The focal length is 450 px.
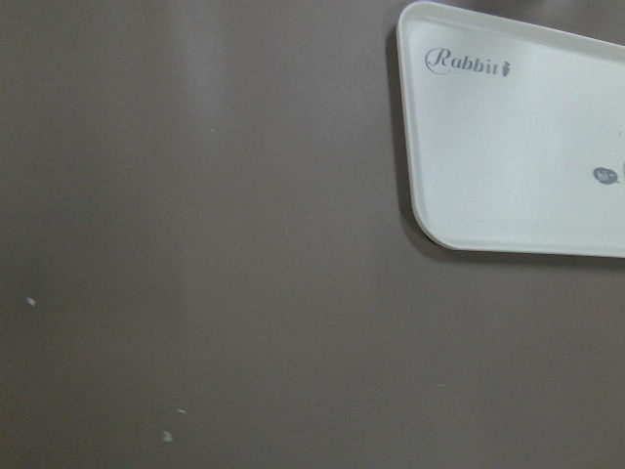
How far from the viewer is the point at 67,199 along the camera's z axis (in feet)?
0.93

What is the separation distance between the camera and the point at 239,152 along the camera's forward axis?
1.059 feet

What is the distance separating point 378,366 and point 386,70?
237 millimetres

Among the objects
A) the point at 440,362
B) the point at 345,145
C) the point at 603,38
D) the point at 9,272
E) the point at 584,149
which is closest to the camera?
the point at 9,272

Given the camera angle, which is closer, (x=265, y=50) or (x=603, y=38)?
(x=265, y=50)

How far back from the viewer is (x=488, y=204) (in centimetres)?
36.6

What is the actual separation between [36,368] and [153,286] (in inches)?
3.02

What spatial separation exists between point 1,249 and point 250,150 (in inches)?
6.52

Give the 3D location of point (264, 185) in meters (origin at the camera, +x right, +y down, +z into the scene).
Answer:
(-0.035, -0.037, 0.322)

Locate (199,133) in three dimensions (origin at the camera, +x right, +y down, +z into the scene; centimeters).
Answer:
(-7.9, -7.3, 31.8)

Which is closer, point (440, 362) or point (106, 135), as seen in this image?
point (106, 135)

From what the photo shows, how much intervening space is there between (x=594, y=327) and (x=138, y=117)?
1.259ft

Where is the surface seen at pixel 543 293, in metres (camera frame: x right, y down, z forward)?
(0.184, 0.045, 0.362)

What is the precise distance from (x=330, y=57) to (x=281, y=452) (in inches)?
11.50

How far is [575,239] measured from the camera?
0.38 meters

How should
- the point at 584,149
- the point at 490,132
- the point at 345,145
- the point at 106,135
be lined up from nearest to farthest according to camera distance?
the point at 106,135, the point at 345,145, the point at 490,132, the point at 584,149

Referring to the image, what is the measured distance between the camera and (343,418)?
0.29 m

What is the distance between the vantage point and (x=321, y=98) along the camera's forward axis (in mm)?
353

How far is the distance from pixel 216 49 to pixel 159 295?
18.6 centimetres

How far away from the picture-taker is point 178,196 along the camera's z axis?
0.993ft

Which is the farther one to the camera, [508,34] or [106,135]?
[508,34]

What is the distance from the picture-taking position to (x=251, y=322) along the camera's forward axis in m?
0.29

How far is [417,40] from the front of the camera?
0.39 m
